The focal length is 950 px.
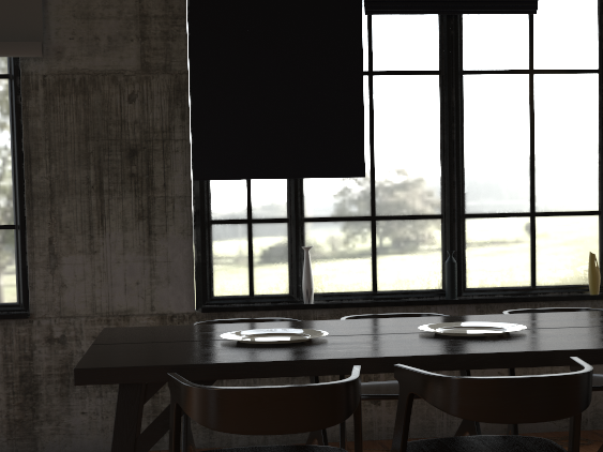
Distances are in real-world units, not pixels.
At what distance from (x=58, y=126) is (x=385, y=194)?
2.35 metres

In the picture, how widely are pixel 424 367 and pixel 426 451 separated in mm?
351

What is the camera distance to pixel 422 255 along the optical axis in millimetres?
6937

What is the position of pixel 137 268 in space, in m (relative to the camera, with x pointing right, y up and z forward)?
(-1.14, -0.29, 6.57)

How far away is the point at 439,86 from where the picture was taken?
6960mm

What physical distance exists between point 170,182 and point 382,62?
175cm

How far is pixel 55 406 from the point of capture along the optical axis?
255 inches

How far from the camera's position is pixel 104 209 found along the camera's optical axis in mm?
6539

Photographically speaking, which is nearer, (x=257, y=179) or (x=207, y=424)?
(x=207, y=424)

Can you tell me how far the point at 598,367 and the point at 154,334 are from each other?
364cm

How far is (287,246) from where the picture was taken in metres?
6.81

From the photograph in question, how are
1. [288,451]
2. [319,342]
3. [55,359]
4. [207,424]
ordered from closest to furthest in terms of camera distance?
[207,424] < [288,451] < [319,342] < [55,359]

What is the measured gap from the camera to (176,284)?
6602mm

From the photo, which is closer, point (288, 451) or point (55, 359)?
point (288, 451)

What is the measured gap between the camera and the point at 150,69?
659 centimetres

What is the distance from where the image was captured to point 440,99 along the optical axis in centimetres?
696

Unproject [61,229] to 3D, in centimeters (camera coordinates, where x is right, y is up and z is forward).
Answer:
(-165, -3, 650)

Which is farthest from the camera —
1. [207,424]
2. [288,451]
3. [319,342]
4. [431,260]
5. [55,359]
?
[431,260]

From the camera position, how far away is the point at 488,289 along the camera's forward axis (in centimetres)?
699

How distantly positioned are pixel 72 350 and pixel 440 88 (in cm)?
322

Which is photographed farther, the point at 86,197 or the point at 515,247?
the point at 515,247

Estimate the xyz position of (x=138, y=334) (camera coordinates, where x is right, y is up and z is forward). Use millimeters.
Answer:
(-856, -571, 4941)

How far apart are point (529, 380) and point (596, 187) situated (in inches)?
159
